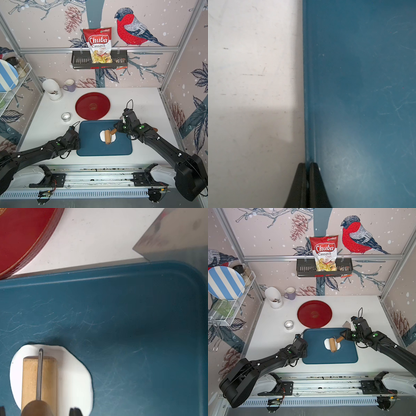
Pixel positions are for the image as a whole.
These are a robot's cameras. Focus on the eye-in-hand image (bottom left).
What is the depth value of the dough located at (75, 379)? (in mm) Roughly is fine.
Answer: Close to 215 mm.
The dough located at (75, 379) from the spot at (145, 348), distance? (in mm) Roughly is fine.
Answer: Somewhere around 86 mm.
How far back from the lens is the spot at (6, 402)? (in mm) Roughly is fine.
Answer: Somewhere near 227 mm.
